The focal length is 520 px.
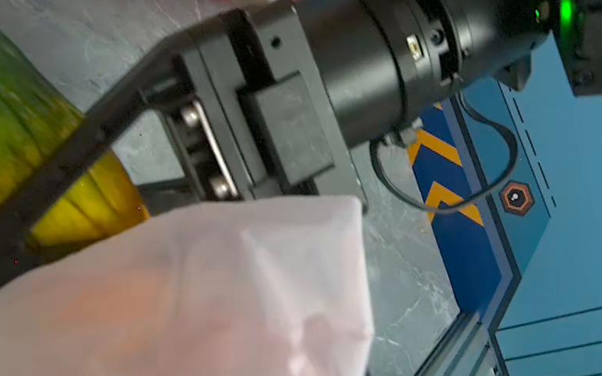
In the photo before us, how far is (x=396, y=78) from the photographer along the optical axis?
0.173m

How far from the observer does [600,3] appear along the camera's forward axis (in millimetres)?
151

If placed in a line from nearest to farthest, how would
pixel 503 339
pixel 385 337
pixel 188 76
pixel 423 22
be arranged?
1. pixel 188 76
2. pixel 423 22
3. pixel 385 337
4. pixel 503 339

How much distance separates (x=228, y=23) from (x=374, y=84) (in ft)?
0.176

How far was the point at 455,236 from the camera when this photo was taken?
755mm

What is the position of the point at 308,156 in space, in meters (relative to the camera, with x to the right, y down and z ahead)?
(0.002, -0.009, 0.147)

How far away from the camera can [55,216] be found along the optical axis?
157 millimetres

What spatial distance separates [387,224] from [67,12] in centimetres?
40.6

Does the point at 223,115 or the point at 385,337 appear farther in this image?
the point at 385,337

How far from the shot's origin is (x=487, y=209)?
2.453 feet

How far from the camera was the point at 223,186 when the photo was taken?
15.4cm

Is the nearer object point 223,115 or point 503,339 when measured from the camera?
point 223,115

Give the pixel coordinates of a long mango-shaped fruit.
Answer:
(3,140)

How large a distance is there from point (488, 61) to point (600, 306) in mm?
628

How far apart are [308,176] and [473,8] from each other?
0.283 ft

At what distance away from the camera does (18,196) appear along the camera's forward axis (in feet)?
0.496

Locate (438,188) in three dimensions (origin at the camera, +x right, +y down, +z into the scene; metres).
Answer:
(0.203, -0.003, 0.767)

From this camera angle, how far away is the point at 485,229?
74.7 cm
